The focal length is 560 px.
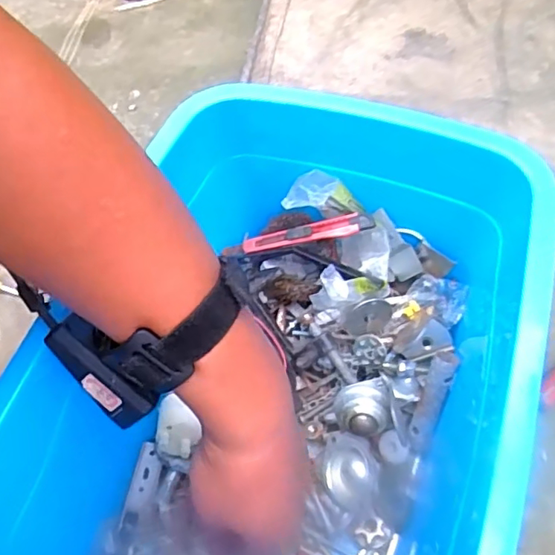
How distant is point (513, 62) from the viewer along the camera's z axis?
719 mm

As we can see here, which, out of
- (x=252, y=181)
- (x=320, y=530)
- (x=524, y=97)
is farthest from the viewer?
(x=524, y=97)

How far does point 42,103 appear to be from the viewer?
0.212 m

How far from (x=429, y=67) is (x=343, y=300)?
44.0 centimetres

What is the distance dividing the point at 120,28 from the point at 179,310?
0.696 meters

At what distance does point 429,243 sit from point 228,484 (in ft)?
0.879

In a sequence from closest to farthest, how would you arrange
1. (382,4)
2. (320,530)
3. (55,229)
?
(55,229)
(320,530)
(382,4)

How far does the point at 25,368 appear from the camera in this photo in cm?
32.2

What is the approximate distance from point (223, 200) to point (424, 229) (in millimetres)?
177

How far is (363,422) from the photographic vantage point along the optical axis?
17.47 inches

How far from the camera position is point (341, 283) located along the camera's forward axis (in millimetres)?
435

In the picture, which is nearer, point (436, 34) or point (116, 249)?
point (116, 249)

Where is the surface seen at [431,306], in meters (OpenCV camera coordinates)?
(0.130, 0.025, 0.474)

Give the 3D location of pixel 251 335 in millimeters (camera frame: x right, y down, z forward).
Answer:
(-13, 30, 288)

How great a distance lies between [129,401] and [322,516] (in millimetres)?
213

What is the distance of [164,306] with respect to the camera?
0.258m

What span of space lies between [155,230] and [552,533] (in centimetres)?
41.0

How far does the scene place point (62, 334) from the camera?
299 mm

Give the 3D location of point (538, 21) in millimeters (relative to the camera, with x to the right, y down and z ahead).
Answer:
(352, -345, 756)

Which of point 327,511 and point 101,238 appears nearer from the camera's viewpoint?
point 101,238

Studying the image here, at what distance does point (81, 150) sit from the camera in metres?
0.222

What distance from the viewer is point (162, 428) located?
0.426 meters

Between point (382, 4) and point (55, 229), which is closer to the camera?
point (55, 229)
